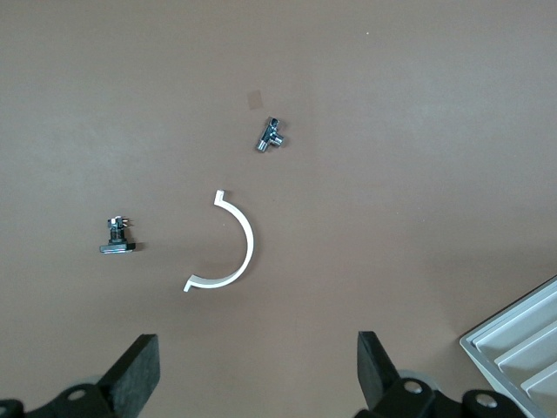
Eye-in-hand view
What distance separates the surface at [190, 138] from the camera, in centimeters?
59.5 cm
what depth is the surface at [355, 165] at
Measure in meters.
0.586 m
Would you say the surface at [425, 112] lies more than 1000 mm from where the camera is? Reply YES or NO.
NO
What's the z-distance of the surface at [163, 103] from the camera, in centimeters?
58.9 cm
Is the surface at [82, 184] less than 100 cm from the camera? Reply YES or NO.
YES
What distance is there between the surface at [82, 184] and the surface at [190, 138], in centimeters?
22.1 cm
